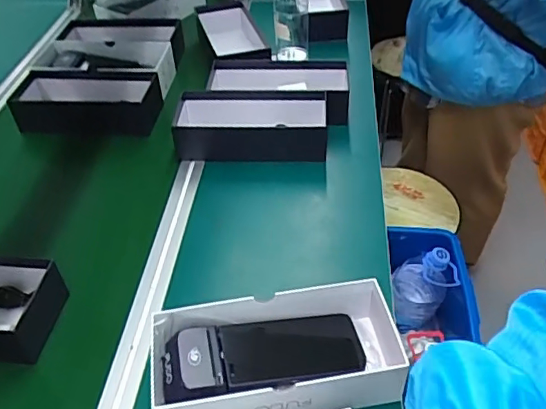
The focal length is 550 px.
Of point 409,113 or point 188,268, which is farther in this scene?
point 409,113

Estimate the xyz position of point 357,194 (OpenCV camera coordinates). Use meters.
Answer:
(0.138, -0.017, 0.891)

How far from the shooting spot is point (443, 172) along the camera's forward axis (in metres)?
1.328

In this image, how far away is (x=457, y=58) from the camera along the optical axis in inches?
39.85

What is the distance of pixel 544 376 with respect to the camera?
336mm

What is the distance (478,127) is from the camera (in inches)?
45.85

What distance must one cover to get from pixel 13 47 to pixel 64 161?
67.8 centimetres

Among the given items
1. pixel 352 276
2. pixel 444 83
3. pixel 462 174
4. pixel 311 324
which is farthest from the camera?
pixel 462 174

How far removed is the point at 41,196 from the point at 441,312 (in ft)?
2.644

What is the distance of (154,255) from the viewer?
79.1 centimetres

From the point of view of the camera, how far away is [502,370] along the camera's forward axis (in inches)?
12.92

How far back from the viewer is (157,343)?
593 mm

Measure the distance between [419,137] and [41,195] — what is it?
815mm

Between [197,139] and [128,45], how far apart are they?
1.062 ft

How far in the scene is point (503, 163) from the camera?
125.6 cm

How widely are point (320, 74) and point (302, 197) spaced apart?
29.4 cm

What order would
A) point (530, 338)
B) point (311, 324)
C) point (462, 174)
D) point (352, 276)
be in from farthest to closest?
point (462, 174)
point (352, 276)
point (311, 324)
point (530, 338)

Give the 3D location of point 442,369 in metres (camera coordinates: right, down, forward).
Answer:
(0.106, 0.103, 0.343)

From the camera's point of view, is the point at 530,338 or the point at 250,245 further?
the point at 250,245

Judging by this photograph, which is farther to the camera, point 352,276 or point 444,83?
point 444,83

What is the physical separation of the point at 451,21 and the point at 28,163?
84.1cm

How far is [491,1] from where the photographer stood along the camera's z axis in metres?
0.919

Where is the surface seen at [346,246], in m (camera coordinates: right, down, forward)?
(0.108, 0.062, 0.806)
